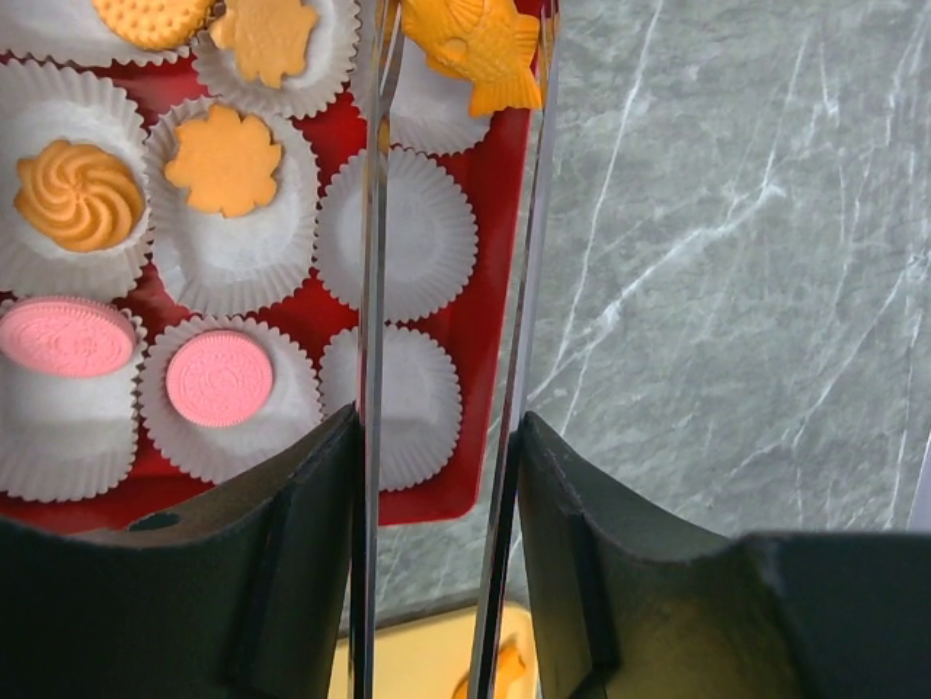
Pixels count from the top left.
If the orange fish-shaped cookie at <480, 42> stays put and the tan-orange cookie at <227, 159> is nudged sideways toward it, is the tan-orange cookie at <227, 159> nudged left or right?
right
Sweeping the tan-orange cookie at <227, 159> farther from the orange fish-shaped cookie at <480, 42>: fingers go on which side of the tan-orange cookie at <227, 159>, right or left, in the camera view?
right
